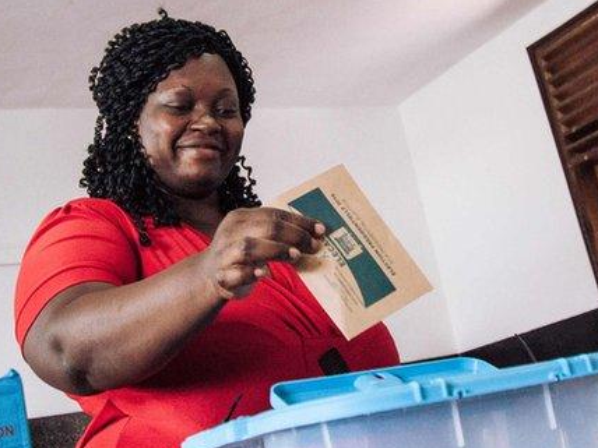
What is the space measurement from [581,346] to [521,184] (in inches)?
38.1

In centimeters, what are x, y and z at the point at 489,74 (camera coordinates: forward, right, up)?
(565, 109, 86)

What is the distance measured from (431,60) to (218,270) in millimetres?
5113

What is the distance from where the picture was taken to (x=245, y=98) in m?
1.50

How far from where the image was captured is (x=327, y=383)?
88 centimetres

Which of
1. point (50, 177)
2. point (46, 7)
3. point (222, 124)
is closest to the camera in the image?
point (222, 124)

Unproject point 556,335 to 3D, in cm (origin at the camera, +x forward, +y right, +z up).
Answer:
(525, 138, -60)

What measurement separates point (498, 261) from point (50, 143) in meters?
2.55

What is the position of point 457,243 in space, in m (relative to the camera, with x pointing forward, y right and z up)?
(6.01, 0.97, -0.12)

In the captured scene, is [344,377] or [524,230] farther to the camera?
[524,230]

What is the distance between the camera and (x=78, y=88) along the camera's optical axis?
516 cm

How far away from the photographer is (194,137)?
1276 millimetres

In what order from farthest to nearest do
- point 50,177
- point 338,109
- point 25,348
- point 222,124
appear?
point 338,109
point 50,177
point 222,124
point 25,348

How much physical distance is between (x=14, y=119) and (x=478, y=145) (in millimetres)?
2573

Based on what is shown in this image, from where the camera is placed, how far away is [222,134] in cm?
129

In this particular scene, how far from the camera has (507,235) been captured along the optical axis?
5.59m

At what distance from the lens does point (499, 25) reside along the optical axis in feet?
18.0

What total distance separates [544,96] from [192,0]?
6.41 ft

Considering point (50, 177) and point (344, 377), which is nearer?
point (344, 377)

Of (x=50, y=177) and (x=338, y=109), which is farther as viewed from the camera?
(x=338, y=109)

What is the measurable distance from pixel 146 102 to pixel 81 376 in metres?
0.47

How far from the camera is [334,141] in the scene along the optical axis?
610cm

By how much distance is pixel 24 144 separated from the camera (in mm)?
5204
